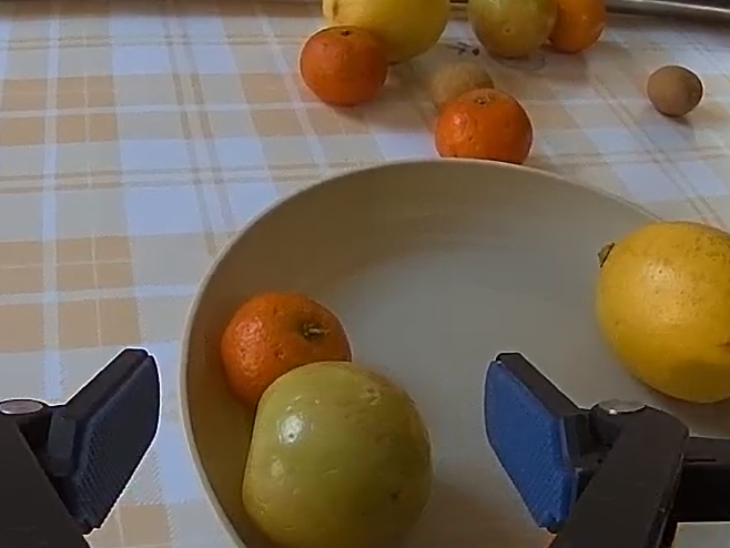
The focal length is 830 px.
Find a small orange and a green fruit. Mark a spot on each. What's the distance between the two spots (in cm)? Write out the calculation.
Small orange: at (284, 344), depth: about 20.7 cm
Green fruit: at (335, 458), depth: about 16.5 cm
Offset in the image plane: about 2.0 cm
Depth offset = 20.7 - 16.5 = 4.2 cm
Total distance = sqrt(offset in the image plane^2 + depth offset^2) = sqrt(2.0^2 + 4.2^2) = 4.7 cm
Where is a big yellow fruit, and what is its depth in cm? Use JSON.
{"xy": [687, 312], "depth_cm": 22.0}
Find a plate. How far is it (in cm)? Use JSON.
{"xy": [444, 221], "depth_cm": 28.8}
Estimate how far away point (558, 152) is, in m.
0.36
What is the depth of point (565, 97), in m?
0.40
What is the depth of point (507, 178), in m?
0.29
